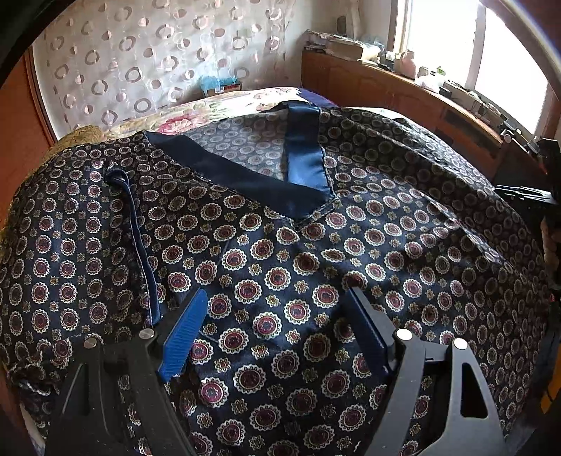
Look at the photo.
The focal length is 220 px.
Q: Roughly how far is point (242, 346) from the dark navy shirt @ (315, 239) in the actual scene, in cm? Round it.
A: roughly 8 cm
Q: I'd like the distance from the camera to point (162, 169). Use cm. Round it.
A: roughly 19 cm
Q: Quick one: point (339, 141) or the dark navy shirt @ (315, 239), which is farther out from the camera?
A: point (339, 141)
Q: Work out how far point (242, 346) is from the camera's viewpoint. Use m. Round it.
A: roughly 0.09 m
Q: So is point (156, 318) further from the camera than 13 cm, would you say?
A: no
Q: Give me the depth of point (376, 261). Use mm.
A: roughly 128 mm
